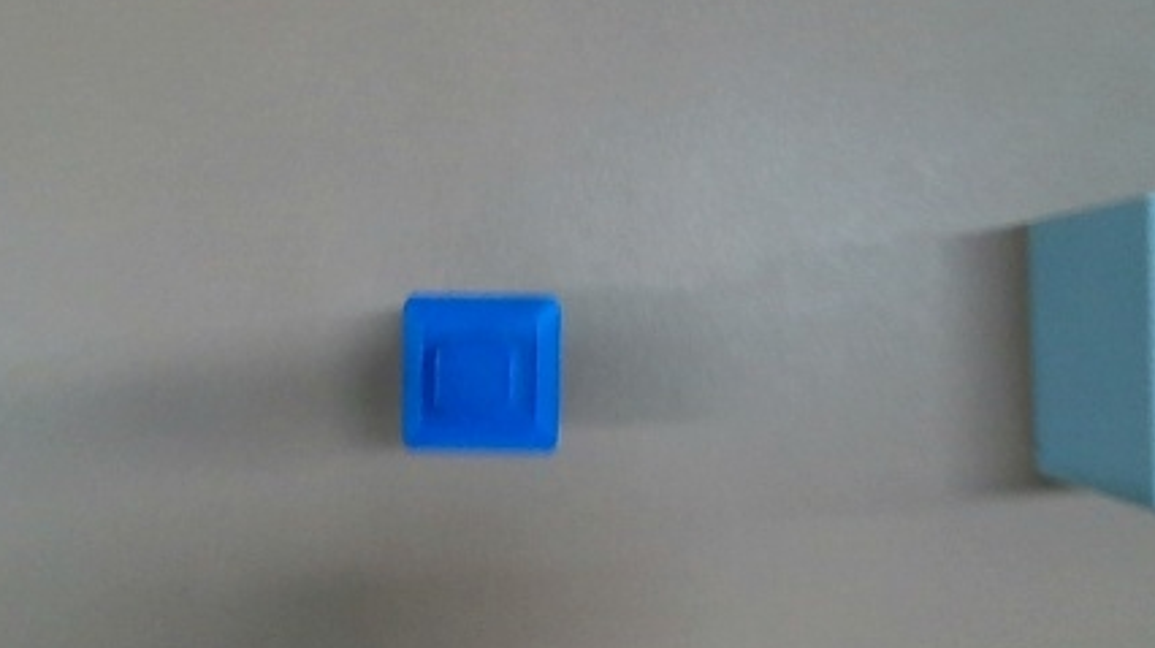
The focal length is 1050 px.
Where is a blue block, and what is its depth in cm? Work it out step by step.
Pixel: (478, 351)
Edge pixels: (481, 296), (481, 451)
Apparent span = 451 − 296 = 155 px
True span ≈ 4.5 cm
Distance from the camera = focal length × true span / apparent span = 1050 × 4.5 / 155 = 30.5 cm
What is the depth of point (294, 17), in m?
0.366
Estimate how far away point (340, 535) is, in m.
0.374
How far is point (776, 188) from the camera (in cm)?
36.6
